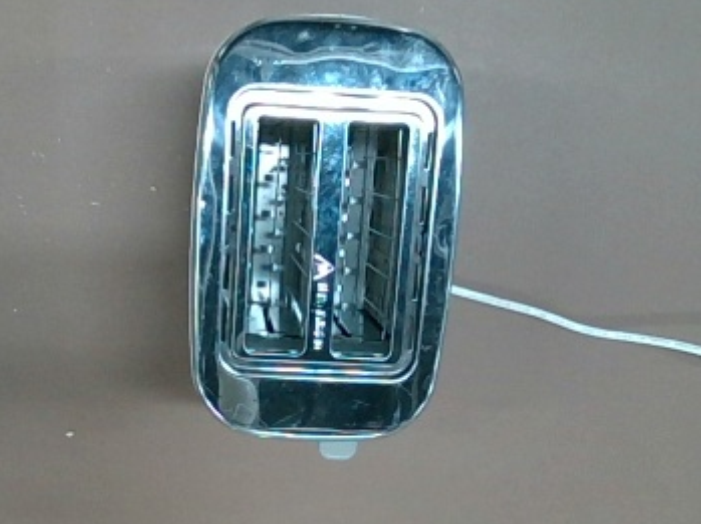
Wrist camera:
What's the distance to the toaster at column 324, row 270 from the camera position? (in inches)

18.1

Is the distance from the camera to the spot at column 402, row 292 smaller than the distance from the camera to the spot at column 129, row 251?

Yep.

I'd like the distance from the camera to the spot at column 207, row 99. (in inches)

17.3

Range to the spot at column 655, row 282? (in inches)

26.9

